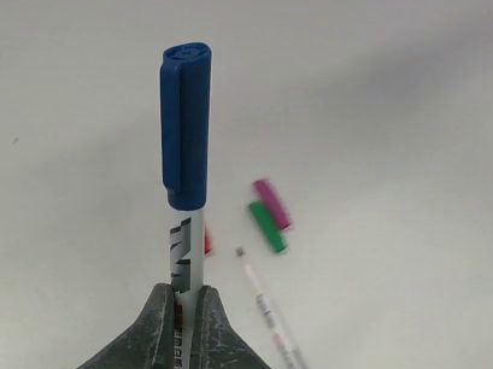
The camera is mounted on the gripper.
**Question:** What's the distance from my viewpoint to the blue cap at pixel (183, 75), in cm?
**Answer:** About 10.7 cm.

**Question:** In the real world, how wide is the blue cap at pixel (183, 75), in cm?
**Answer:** 1.1 cm wide.

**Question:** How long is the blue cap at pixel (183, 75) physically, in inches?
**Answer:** Estimated 1.6 in.

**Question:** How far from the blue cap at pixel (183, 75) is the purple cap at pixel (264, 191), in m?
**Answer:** ~0.262 m

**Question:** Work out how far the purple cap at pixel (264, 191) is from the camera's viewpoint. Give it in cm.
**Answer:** 36.5 cm or so.

